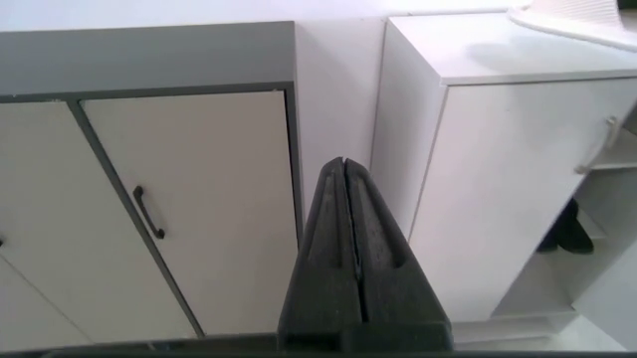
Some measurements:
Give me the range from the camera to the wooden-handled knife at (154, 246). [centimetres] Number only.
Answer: Not found.
Estimate depth: the white cabinet at (497, 129). [centimetres] Number only.
Answer: 43.8
